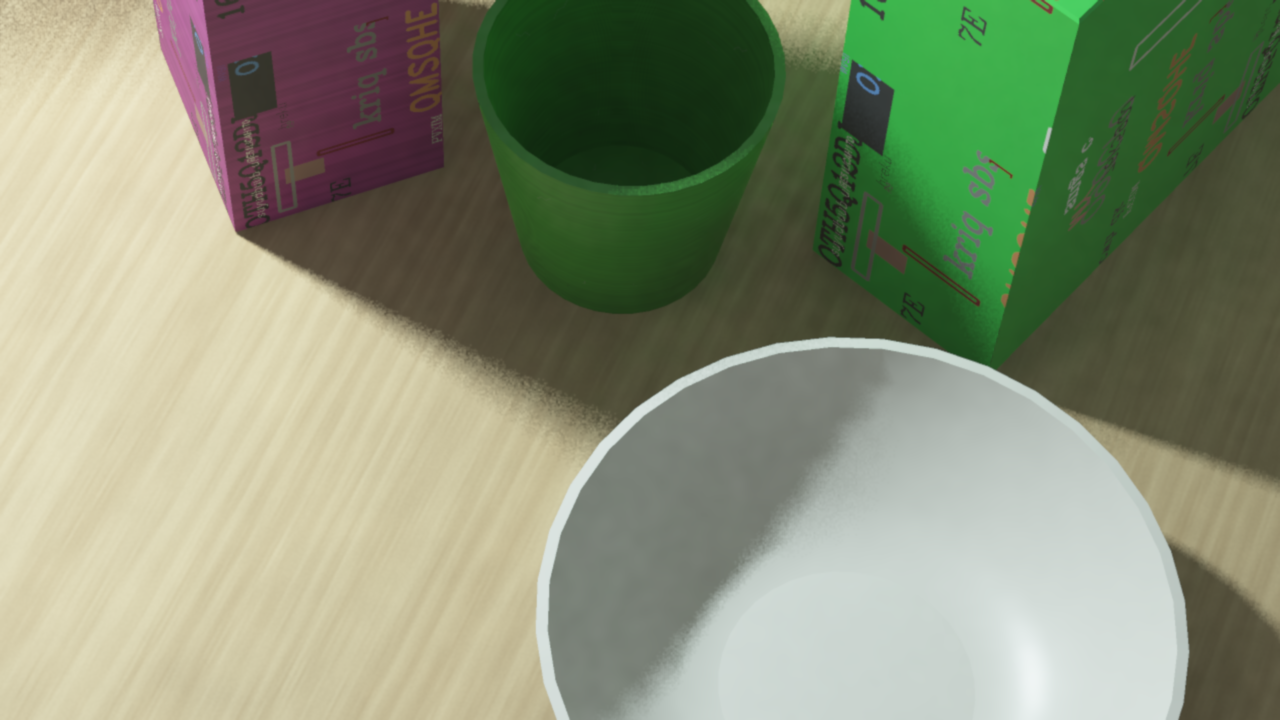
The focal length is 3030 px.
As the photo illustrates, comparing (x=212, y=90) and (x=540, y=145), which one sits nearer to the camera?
(x=212, y=90)

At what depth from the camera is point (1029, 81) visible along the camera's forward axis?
2.489 ft

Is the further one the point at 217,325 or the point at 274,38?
the point at 217,325

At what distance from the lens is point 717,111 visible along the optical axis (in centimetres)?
87.5

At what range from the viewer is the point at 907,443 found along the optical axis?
835 millimetres

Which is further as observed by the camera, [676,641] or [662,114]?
[662,114]

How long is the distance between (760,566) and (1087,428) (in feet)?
0.351

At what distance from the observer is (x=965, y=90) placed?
781 millimetres

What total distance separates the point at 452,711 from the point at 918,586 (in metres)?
0.132

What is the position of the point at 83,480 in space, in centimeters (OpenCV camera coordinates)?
(-15.5, 3.4, 84.5)

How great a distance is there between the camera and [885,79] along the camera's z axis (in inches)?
31.68

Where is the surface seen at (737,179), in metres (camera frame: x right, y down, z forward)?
(0.027, -0.049, 0.826)

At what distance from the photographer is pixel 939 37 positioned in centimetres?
77.4

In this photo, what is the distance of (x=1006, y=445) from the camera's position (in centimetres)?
82.6

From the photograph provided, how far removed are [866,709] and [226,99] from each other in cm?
24.2

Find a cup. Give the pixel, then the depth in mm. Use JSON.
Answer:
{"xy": [626, 129], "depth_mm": 901}

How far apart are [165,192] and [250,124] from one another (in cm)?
6.0

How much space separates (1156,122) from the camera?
843 mm
